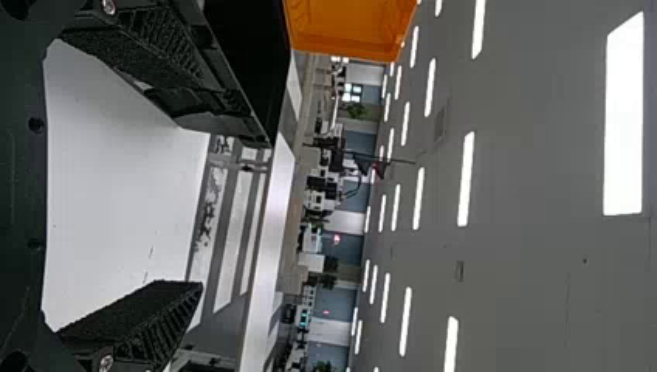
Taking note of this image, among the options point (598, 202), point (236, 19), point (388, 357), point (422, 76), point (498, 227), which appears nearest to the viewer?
point (236, 19)

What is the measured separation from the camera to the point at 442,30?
6.924m

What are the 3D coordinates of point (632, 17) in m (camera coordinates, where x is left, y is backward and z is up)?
(-1.907, -2.095, 1.046)

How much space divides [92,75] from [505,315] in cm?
357.3

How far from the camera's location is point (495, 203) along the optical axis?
142.87 inches

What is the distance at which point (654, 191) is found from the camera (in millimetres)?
1787

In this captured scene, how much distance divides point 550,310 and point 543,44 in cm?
241.6

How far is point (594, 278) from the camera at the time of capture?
6.974 ft

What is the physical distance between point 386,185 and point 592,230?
8737 millimetres

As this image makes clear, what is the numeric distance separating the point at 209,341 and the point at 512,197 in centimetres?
323.3

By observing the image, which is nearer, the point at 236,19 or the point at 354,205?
the point at 236,19

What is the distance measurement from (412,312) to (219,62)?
6545 millimetres

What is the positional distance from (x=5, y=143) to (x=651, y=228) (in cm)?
251.0

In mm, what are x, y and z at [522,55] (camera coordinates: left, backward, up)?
(-2049, -3514, 1367)

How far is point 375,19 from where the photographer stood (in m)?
0.509

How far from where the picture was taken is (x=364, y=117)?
11.807 meters

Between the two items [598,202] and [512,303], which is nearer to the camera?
[598,202]

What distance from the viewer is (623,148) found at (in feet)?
6.599

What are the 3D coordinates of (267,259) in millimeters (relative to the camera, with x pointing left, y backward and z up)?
(264, -1447, -324)

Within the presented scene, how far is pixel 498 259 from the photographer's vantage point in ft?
11.070

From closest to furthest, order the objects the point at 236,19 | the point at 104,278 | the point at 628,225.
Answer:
the point at 104,278, the point at 236,19, the point at 628,225

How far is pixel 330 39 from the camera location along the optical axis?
561mm

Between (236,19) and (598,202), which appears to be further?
(598,202)
